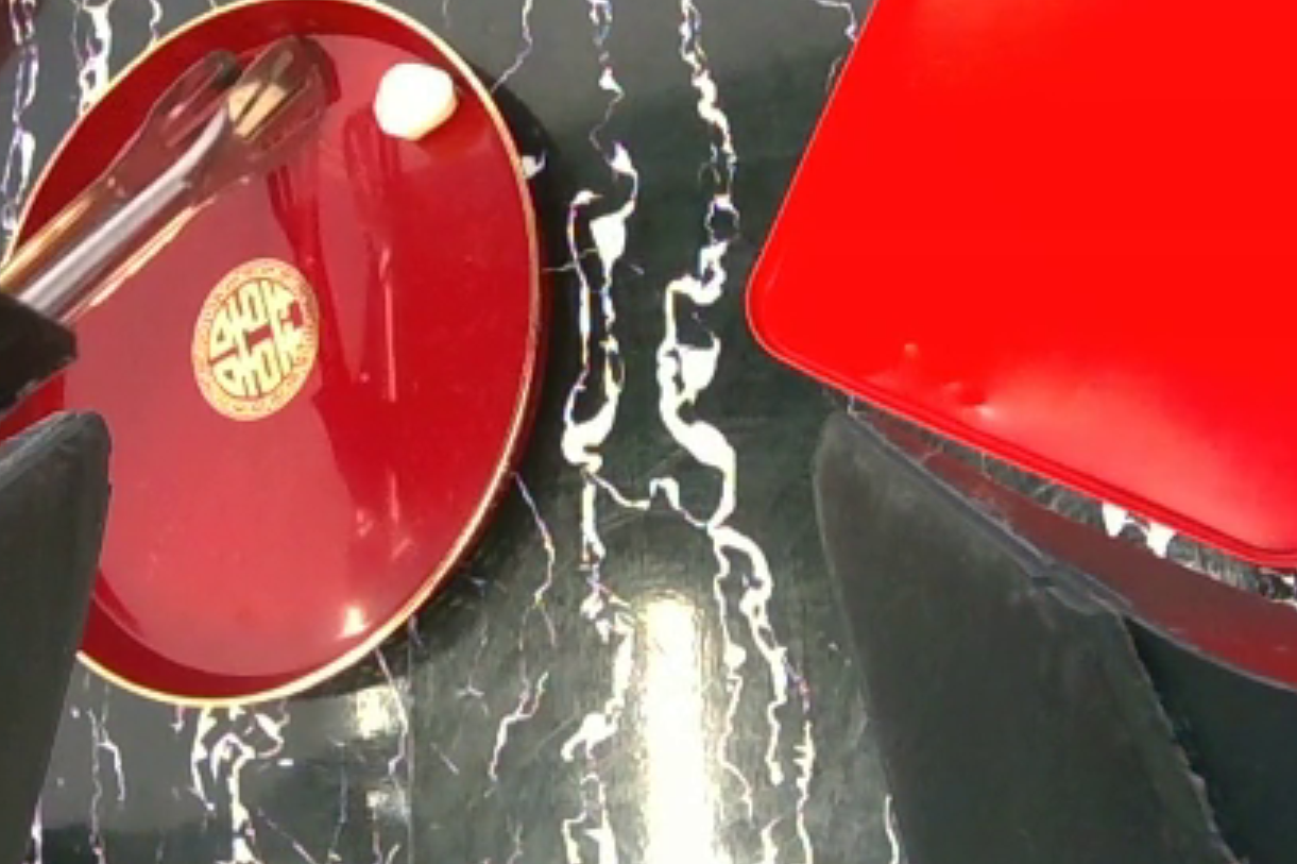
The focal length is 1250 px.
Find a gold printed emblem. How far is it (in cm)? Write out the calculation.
Pixel: (256, 323)
Endpoints: (254, 259), (254, 419)
Apparent size = 419 - 259 = 160 px
Physical size ≈ 7.0 cm
Distance = focal length * physical size / apparent size = 1250 * 7.0 / 160 = 54.7 cm
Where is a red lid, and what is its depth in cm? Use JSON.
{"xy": [1129, 221], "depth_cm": 37.6}
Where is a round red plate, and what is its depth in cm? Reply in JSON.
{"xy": [301, 489], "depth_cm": 51.0}
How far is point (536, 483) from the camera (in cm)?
46.1
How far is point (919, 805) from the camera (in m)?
0.12
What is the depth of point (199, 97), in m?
0.55
